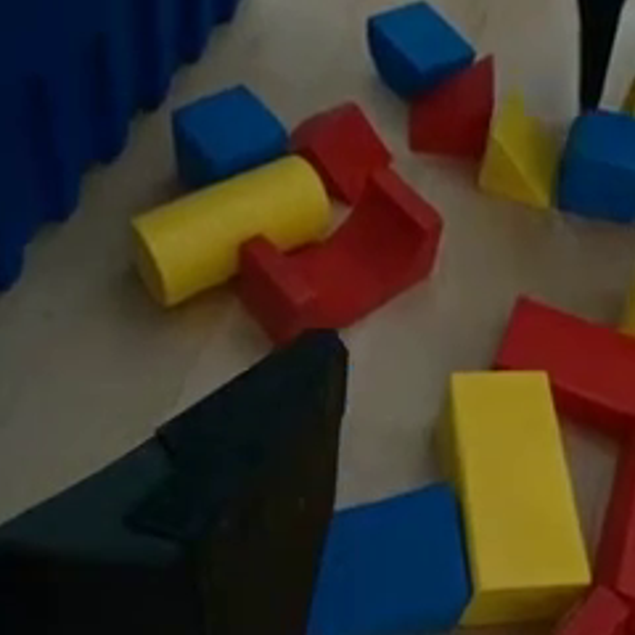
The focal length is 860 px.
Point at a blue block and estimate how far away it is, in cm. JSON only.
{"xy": [395, 564], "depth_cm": 21.8}
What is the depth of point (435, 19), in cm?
36.6
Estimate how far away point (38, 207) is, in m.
0.279
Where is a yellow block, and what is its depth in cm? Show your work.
Position in the image: (501, 440)
Edges: (495, 371), (528, 621)
Apparent span = √((528 − 495)² + (621 − 371)²) = 252 px
True span ≈ 6.6 cm
Depth = focal length × true span ÷ apparent span = 860 × 6.6 ÷ 252 = 22.5 cm
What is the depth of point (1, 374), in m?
0.254
